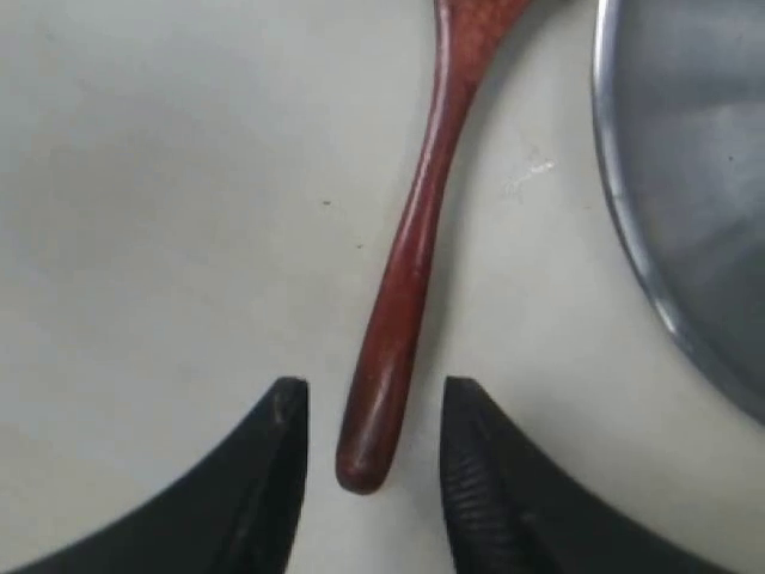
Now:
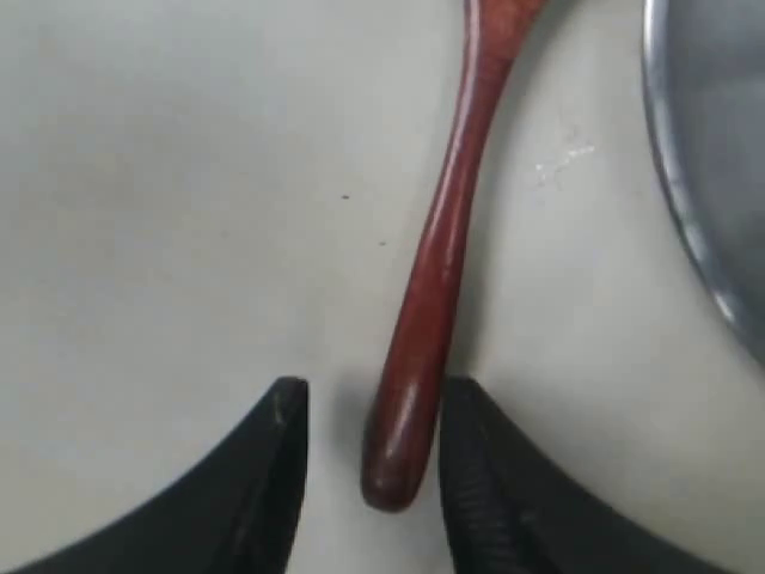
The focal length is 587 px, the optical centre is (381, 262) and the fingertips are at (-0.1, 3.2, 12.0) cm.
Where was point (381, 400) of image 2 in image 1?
[356, 391]
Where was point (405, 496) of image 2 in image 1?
[376, 478]
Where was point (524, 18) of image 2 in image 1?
[489, 45]
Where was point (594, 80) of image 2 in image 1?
[553, 104]
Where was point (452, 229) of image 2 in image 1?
[422, 233]
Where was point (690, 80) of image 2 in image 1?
[635, 107]
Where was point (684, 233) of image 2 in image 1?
[626, 244]
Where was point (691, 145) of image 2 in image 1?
[634, 165]
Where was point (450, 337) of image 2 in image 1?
[418, 333]
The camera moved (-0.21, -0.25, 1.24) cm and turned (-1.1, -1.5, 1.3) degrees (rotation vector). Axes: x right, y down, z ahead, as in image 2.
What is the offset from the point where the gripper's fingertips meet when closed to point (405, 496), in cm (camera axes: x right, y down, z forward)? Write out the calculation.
In image 1: (376, 478)
Lens distortion: small
Without the rotation = (376, 478) rotated by (1.1, 1.5, -1.3) degrees = (396, 465)
Shift in y = 465 - 496 = -31 px
Pixels from centre = 465 - 262 = 203 px
Depth = (focal length * move down - pixels from centre * move ahead) / shift = (587 * (-0.25) - 203 * 1.24) / (-31) = (-146.75 - 251.72) / (-31) = -398.47 / (-31) = 12.9 cm
Right of the camera = (x - centre x) * depth / focal length = (405 - 381) * 12.9 / 587 = 0.5 cm
Down from the camera = (y - centre y) * depth / focal length = (496 - 262) * 12.9 / 587 = 5.1 cm
From the fingertips = (right, down, depth) - fingertips = (0.5, 5.1, 12.9) - (-0.1, 3.2, 12.0) = (0.6, 1.9, 0.9) cm
Between the fingers? no
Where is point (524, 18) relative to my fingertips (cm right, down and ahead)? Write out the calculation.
In image 1: (489, 45)
Lens distortion: small
Without the rotation = (489, 45) rotated by (1.1, 1.5, -1.3) degrees = (501, 28)
Shift in x = 501 - 524 = -23 px
Pixels from centre = 501 - 381 = 120 px
Depth = (focal length * move right - pixels from centre * move ahead) / shift = (587 * (-0.21) - 120 * 1.24) / (-23) = (-123.27 - 148.8) / (-23) = -272.07 / (-23) = 11.8 cm
Right of the camera = (x - centre x) * depth / focal length = (524 - 381) * 11.8 / 587 = 2.9 cm
Down from the camera = (y - centre y) * depth / focal length = (18 - 262) * 11.8 / 587 = -4.9 cm
From the fingertips = (right, down, depth) - fingertips = (2.9, -4.9, 11.8) - (-0.1, 3.2, 12.0) = (3.0, -8.1, -0.2) cm
Between the fingers? no
